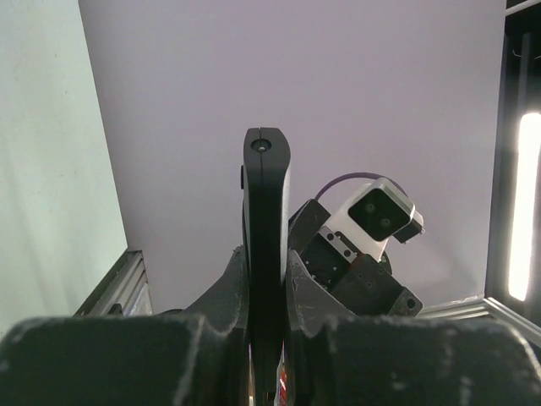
Checking the remote control at pixel column 268, row 212 against the spot at column 170, row 245, the one with less depth is the remote control at pixel column 268, row 212.
In this image, the depth of the spot at column 137, row 27 is roughly 0.657 metres.
Of the spot at column 102, row 229 and the spot at column 198, row 198, the more remote from the camera is the spot at column 198, row 198.
Along the camera's viewing axis, the spot at column 90, row 218 is 0.519 metres out.
Relative to the camera, the spot at column 492, row 119 sits at a depth of 0.833 metres.
Measured from the camera, the spot at column 19, row 277 is 0.329 metres away.
